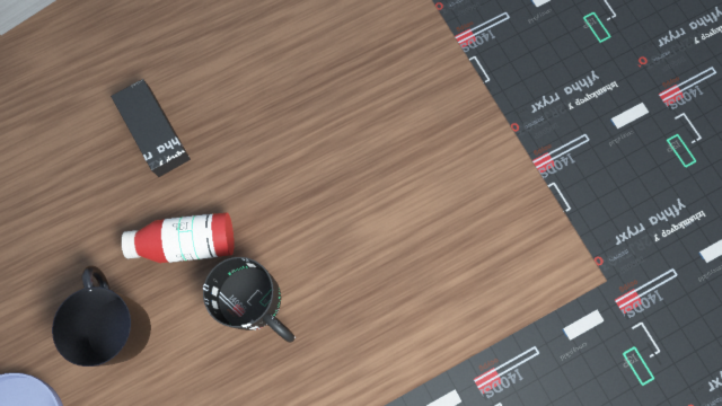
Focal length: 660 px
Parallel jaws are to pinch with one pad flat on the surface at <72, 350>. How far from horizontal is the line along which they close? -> 2°.
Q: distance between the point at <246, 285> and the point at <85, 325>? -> 18 centimeters.
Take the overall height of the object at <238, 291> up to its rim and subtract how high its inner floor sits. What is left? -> 7 centimeters.
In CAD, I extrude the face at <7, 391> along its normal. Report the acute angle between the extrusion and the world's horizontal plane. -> 90°.
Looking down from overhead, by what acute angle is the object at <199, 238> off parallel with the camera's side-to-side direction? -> 6°.
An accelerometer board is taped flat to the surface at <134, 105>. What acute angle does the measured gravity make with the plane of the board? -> 90°.
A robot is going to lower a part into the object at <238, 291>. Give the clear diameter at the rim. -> 7 centimeters.
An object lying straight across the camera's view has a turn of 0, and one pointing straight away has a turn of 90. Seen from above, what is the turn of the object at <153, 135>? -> 59°.
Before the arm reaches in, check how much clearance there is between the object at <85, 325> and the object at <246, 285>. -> 7 centimeters.
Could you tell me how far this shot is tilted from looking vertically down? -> 14°.
